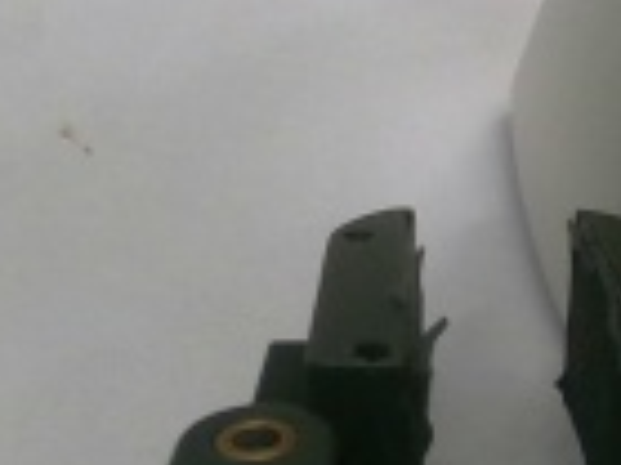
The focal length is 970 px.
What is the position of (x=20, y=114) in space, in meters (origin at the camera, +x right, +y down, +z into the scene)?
(-0.039, -0.016, 0.138)

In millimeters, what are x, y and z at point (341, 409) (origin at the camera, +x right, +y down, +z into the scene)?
(2, 13, 73)

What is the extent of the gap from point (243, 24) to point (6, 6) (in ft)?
0.110

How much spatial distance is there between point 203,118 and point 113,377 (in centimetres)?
4.0

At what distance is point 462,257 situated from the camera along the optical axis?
130mm

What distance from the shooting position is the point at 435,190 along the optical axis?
0.135 metres

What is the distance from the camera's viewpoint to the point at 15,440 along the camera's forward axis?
0.115 metres

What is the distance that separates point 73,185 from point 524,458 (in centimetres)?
6.8

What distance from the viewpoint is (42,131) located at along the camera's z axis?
137mm

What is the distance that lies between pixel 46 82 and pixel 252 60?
2.8cm

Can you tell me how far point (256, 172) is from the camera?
13.5 centimetres

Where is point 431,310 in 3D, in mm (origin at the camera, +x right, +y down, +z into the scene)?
(16, 10, 125)

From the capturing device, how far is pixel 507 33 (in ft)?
0.495

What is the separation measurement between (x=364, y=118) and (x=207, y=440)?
0.079 metres

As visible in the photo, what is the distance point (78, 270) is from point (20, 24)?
41mm

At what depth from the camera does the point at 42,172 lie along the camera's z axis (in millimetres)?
134

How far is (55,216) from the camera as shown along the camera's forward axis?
0.428 ft

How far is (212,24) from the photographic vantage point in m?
0.148
